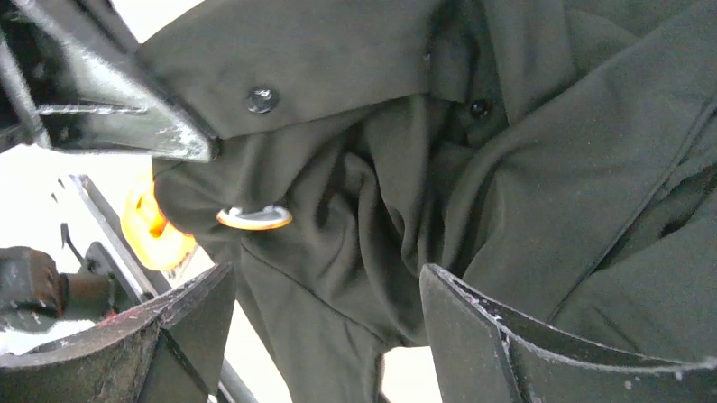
How far is the brooch from the end effector fingertips? (in millimetres) 85 mm
